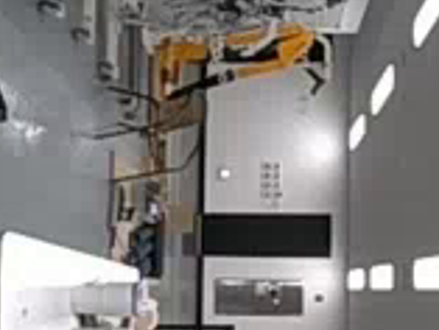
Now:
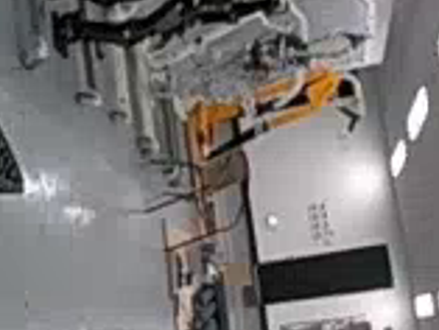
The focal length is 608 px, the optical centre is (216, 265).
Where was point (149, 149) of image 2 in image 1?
[109, 75]
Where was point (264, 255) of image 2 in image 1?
[210, 206]
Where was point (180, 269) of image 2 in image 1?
[122, 203]
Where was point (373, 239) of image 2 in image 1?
[319, 207]
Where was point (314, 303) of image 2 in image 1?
[252, 261]
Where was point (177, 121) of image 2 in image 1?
[142, 52]
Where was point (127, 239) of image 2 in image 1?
[71, 162]
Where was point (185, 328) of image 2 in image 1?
[119, 262]
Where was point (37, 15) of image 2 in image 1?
out of view
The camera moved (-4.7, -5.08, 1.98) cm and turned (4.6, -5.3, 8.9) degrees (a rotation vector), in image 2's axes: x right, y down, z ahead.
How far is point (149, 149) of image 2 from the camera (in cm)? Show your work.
In image 1: (109, 75)
Lens distortion: small
Without the rotation = (109, 75) rotated by (-4.6, 5.3, -8.9) degrees = (144, 143)
Shift in y = 143 - 149 = -6 px, too small to triangulate
Estimated depth ≈ 438.7 cm
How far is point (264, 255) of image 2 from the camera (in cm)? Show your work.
In image 1: (210, 206)
Lens distortion: small
Without the rotation = (210, 206) rotated by (-4.6, 5.3, -8.9) degrees = (261, 252)
Shift in x = 261 - 264 = -3 px, too small to triangulate
Estimated depth ≈ 814.8 cm
